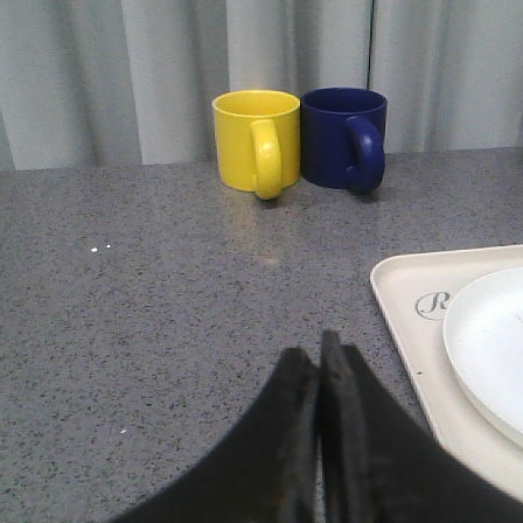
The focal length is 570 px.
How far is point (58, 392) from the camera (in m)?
0.347
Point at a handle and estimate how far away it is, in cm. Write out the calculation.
Location: (364, 175)
Opposite edges: (364, 193), (366, 118)
Size in pixels = √((366 − 364)² + (193 − 118)²) = 75 px
Actual size ≈ 7.1 cm
Depth = focal length × actual size ÷ size in pixels = 570 × 7.1 ÷ 75 = 54.0 cm
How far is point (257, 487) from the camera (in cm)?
6.8
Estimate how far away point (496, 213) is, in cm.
54.3
